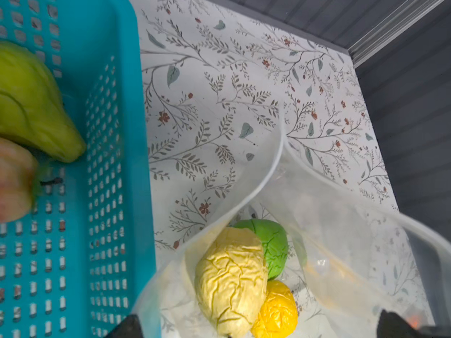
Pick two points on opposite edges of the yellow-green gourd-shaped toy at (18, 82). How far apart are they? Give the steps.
Actual span ≈ 6.2 cm
Edge pixels: (1, 137), (29, 51)
Span in pixels = √((29 − 1)² + (137 − 51)²) = 90 px
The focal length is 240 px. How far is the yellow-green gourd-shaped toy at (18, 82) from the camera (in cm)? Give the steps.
Distance = focal length × actual span / span in pixels = 240 × 6.2 / 90 = 16.5 cm
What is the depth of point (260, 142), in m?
0.37
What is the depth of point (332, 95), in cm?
52.7
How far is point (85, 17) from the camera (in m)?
0.19
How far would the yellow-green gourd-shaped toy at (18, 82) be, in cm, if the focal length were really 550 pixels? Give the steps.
Distance = focal length × actual span / span in pixels = 550 × 6.2 / 90 = 37.9 cm
